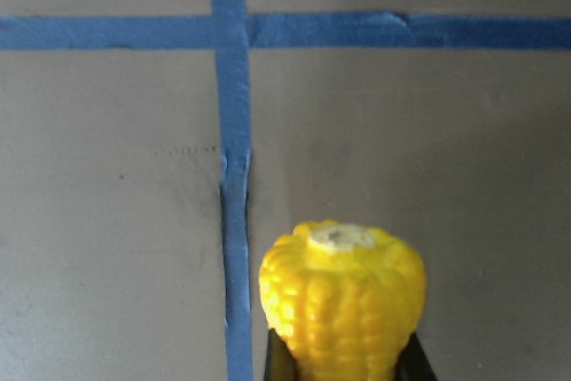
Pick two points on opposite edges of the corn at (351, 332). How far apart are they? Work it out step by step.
Actual size ≈ 3.6 cm
Edge pixels: (276, 332), (411, 332)
Size in pixels = 411 - 276 = 135 px
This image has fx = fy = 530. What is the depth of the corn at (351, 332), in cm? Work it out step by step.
Distance = focal length * actual size / size in pixels = 530 * 3.6 / 135 = 14.1 cm
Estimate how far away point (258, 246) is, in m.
0.190
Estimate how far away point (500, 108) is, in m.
0.169
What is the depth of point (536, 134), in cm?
17.2
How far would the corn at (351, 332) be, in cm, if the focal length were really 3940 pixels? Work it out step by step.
Distance = focal length * actual size / size in pixels = 3940 * 3.6 / 135 = 105.1 cm
